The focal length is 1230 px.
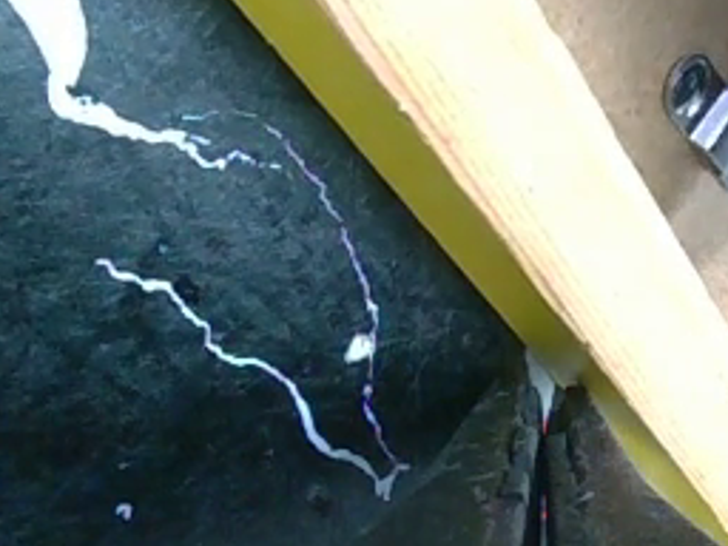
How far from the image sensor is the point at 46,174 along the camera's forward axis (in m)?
0.104

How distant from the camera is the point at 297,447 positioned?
0.435 feet

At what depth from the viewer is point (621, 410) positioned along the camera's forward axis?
0.134m

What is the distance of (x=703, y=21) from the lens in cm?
12.8

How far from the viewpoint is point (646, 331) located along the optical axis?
0.417 feet

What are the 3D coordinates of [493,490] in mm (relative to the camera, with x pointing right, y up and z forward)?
(11, -18, 104)

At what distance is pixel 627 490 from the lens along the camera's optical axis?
103 mm

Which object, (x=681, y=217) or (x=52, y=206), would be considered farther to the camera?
(x=681, y=217)

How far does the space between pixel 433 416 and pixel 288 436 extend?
19mm

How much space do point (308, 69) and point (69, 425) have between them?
0.039 metres

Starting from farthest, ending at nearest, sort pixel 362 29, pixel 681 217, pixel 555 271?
pixel 681 217
pixel 555 271
pixel 362 29

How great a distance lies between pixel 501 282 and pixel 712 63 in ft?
0.116

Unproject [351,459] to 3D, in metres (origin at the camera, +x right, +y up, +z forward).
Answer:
(-0.001, -0.020, 0.138)

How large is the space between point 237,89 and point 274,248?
17 millimetres

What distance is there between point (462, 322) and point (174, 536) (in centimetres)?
3.8

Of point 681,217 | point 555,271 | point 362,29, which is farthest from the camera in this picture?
point 681,217

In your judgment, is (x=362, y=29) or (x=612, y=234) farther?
(x=612, y=234)

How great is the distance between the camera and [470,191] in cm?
10.6

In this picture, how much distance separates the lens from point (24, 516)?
116mm

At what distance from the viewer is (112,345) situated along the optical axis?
0.114m

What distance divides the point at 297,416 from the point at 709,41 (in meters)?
0.060

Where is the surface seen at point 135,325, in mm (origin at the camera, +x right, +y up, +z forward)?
(-20, -5, 114)

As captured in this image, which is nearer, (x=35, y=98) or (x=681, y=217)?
(x=35, y=98)
